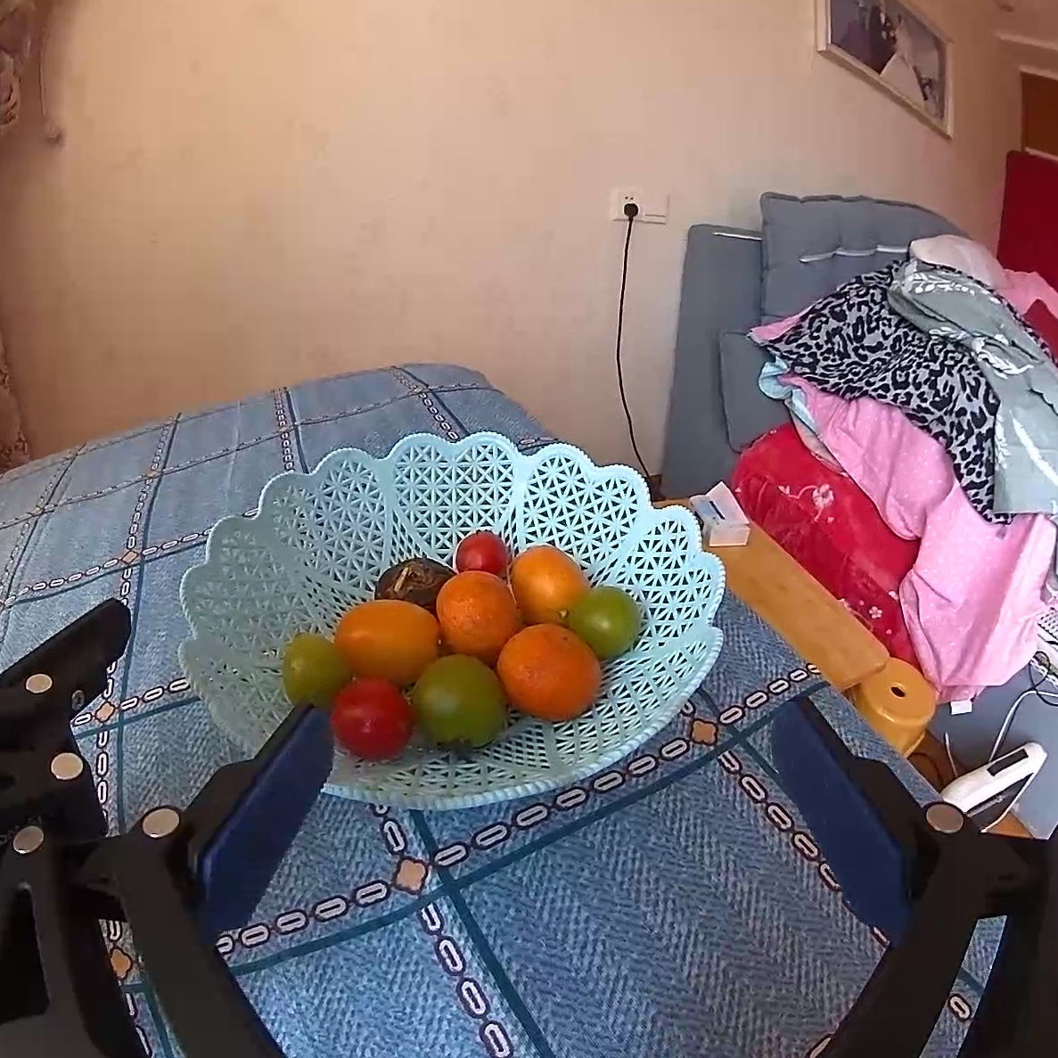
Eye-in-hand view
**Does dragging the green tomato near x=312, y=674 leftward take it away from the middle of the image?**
yes

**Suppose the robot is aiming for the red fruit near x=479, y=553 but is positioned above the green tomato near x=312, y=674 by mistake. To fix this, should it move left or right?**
right

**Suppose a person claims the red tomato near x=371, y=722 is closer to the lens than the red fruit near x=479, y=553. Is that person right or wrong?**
right

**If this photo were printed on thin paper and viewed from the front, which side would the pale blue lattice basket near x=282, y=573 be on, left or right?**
left

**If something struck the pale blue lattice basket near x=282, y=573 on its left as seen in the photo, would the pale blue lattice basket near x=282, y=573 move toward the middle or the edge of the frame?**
the middle

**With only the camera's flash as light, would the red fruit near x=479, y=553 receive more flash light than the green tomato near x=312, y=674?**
no

